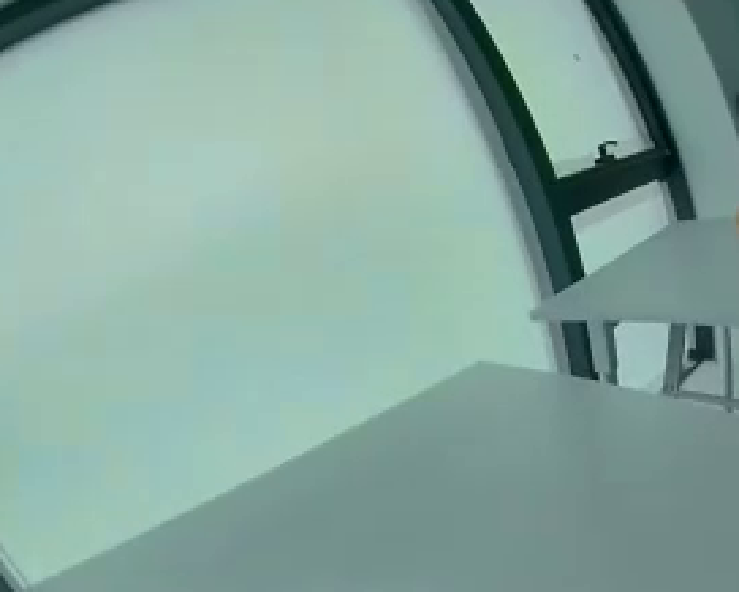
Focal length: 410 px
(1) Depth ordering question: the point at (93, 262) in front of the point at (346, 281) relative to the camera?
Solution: Yes
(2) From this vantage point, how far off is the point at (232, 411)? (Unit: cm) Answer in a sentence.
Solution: That's 82 cm.
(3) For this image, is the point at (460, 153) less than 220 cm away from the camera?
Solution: Yes
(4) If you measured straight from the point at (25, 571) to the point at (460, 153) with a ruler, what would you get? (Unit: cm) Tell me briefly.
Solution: Around 149 cm, point to point.
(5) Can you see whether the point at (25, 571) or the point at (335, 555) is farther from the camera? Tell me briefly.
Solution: Looks like the point at (25, 571).
